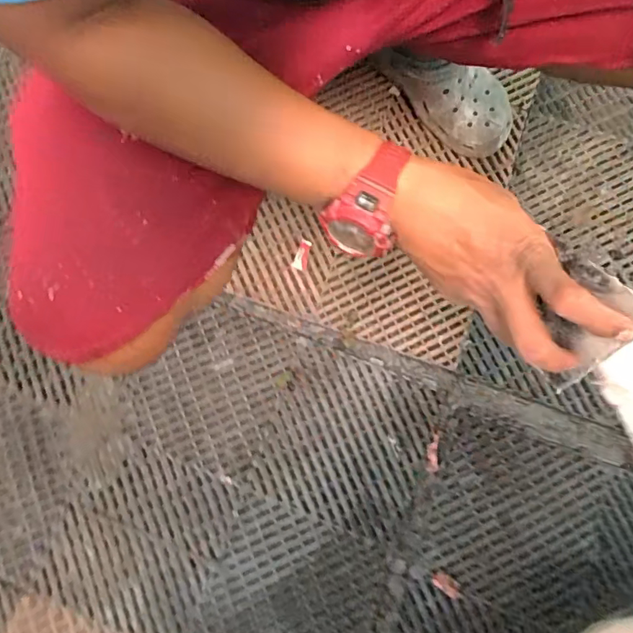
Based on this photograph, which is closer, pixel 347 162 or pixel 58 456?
pixel 347 162

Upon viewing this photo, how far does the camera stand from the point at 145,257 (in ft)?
1.12

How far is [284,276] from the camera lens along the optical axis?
2.255ft

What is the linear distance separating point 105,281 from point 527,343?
10.98 inches

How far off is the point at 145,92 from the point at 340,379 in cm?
46.5

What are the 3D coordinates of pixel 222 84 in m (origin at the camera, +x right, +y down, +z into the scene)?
(-0.059, -0.146, 0.295)

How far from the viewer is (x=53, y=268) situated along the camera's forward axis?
0.33 metres

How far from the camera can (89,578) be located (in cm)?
66.0

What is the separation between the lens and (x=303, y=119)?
312mm

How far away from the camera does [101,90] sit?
0.895 feet

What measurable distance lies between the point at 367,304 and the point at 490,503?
0.29 metres

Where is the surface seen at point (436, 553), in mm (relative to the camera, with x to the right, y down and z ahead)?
(148, 283, 649)

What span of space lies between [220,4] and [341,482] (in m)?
0.55

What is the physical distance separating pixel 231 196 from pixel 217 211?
0.02m

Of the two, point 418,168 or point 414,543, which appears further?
point 414,543

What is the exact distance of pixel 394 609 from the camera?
2.122ft

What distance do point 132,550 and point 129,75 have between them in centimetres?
57.9

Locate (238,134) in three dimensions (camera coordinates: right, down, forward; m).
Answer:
(-0.050, -0.117, 0.306)

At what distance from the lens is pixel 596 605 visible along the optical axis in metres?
0.64

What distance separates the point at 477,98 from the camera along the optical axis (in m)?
0.66
